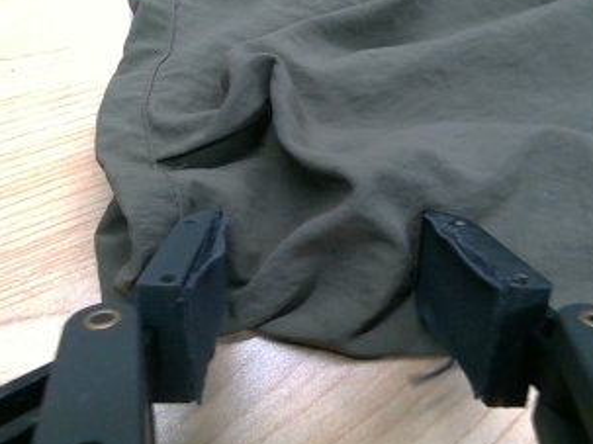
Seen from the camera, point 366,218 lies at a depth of 9.3 centimeters.
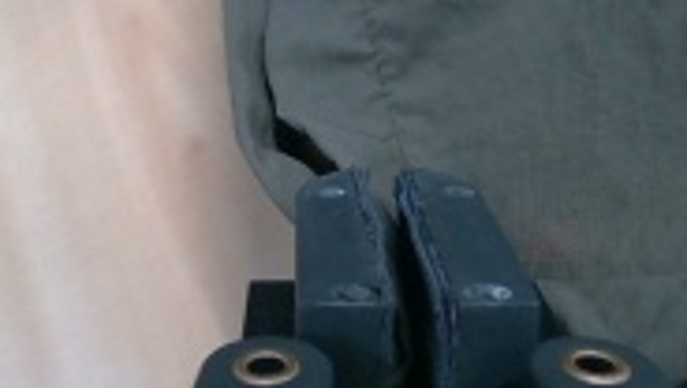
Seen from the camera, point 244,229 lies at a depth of 18.0 centimeters.
